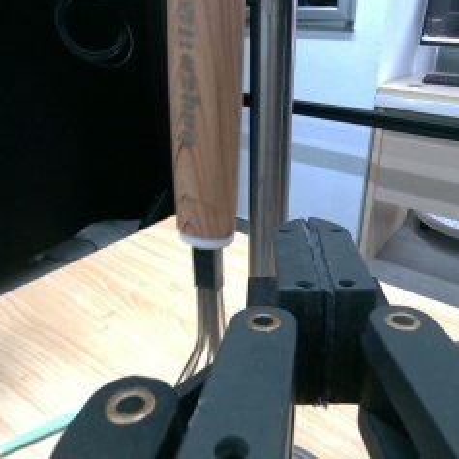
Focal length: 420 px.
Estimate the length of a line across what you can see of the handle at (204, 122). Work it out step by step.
Actual span: about 2.0 cm
Edges: (171, 122), (239, 122)
Apparent span = 239 - 171 = 68 px
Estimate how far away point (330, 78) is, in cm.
151.5
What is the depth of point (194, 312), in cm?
54.5
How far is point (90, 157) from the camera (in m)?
1.634
